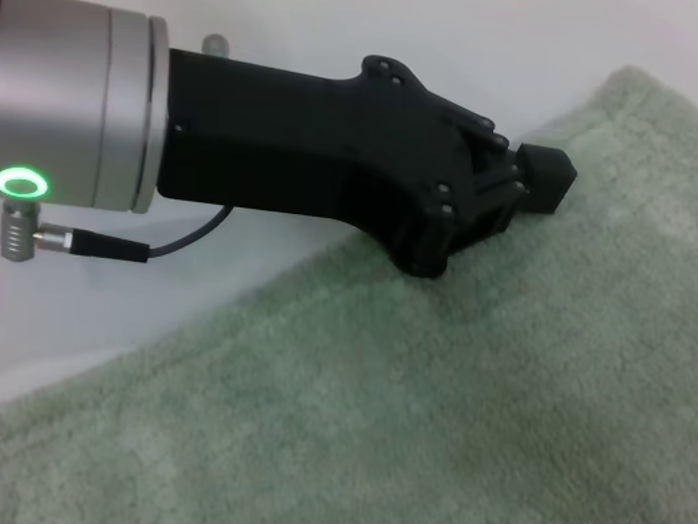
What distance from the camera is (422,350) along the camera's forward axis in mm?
268

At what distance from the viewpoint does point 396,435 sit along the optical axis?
0.251 metres

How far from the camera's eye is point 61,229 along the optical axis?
281mm

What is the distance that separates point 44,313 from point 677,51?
0.275 metres

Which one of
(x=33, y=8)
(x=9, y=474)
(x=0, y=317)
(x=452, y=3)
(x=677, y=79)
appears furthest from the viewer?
(x=452, y=3)

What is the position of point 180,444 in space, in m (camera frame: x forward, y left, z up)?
(0.256, 0.054, -0.058)

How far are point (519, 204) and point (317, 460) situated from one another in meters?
0.110

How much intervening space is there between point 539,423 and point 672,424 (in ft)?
0.129

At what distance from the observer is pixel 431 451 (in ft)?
0.811

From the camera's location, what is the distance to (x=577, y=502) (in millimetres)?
234

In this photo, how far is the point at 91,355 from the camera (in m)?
0.281

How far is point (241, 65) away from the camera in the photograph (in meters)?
0.256

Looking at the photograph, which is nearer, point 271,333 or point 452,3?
point 271,333

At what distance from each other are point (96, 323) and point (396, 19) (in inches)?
7.66

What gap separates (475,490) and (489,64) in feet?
0.628

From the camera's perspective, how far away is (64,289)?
0.982 ft

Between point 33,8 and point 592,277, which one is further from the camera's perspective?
point 592,277

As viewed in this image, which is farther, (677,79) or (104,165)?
(677,79)

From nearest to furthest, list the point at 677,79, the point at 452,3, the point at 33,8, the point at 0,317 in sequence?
1. the point at 33,8
2. the point at 0,317
3. the point at 677,79
4. the point at 452,3

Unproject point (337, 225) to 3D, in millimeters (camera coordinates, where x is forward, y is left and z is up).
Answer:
(307, 5, 14)

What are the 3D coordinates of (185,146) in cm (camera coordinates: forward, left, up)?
(23.6, 4.8, 3.3)

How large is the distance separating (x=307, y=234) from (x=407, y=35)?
119 millimetres

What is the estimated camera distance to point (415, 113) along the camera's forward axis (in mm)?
272
